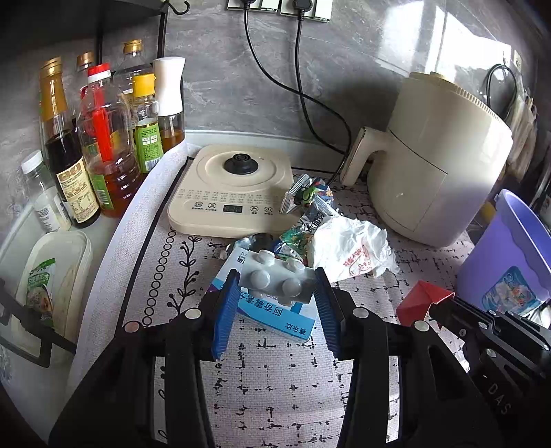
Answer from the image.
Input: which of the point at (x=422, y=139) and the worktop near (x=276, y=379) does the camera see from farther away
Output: the point at (x=422, y=139)
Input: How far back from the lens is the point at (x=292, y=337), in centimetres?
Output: 17.1cm
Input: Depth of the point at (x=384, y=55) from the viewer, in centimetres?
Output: 27.6cm
